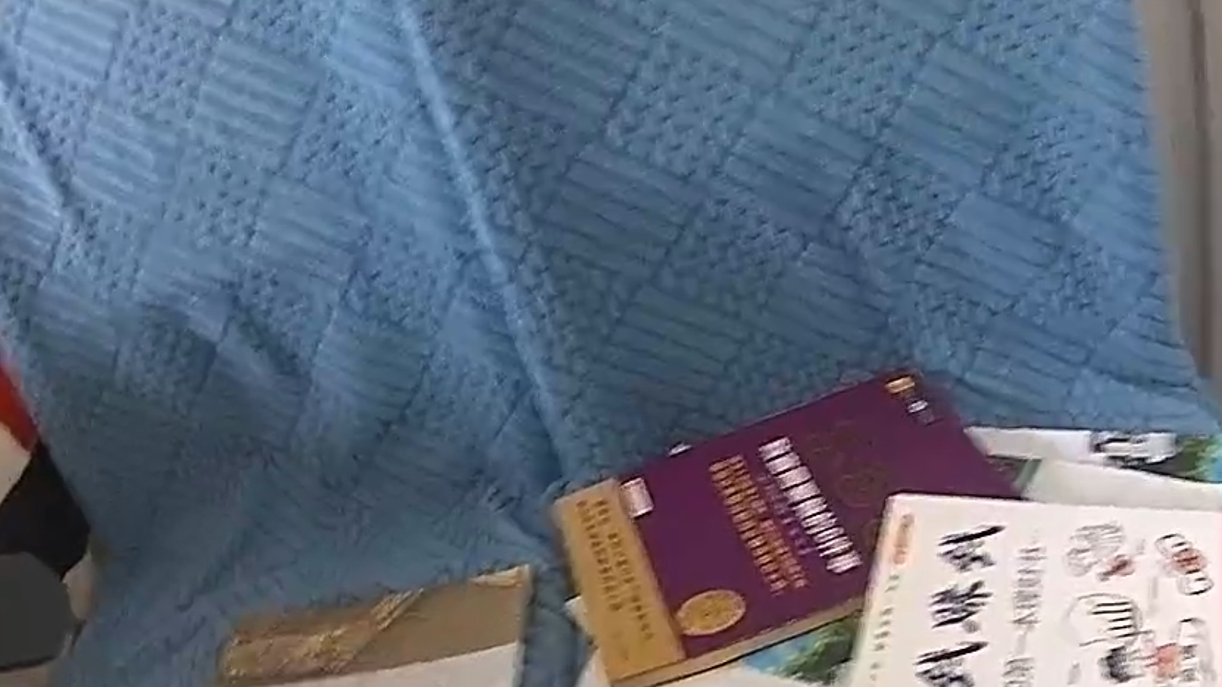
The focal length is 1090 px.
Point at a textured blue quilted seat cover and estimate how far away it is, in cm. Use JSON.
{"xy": [537, 24], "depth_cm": 47.2}
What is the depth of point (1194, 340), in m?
0.698
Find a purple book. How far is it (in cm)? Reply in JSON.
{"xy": [741, 542], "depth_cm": 53.3}
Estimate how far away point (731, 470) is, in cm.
57.4
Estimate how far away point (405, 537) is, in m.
0.630
